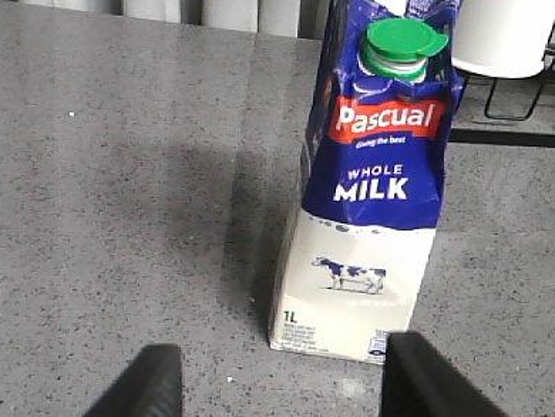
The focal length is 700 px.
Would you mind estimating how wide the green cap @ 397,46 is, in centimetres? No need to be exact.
3 centimetres
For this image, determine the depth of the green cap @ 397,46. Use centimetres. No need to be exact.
30 centimetres
